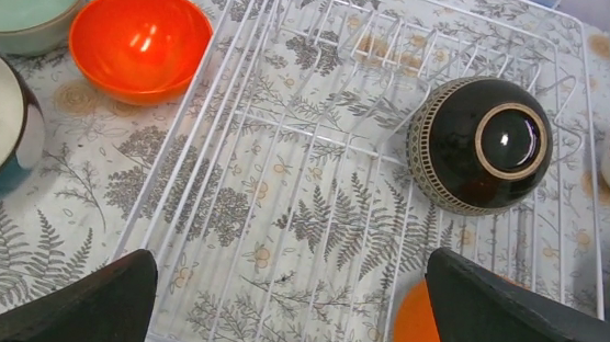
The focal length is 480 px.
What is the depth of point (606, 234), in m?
0.44
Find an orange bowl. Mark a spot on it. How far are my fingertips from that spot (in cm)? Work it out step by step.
Where the fingertips would meet: at (290, 260), depth ≈ 14.9 cm
Orange bowl: at (142, 31), depth ≈ 40.5 cm
Forward = object depth - fingertip depth = 40.5 - 14.9 = 25.6 cm
Right of the fingertips ≈ -12.9 cm
Down from the fingertips ≈ -16.5 cm
Straight-line distance = sqrt(forward^2 + right^2 + down^2) = sqrt(25.6^2 + (-12.9)^2 + (-16.5)^2) = 33.1 cm
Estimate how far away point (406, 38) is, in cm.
50.7
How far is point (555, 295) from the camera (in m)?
0.40
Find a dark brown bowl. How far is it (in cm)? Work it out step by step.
Position in the image: (481, 141)
Edges: (409, 149), (551, 142)
Span in the image = sqrt((551 - 409)^2 + (149 - 142)^2) = 142 px
Real span ≈ 9.9 cm
Depth = focal length * real span / span in the image = 480 * 9.9 / 142 = 33.5 cm
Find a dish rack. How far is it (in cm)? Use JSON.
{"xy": [286, 223], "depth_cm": 39.1}
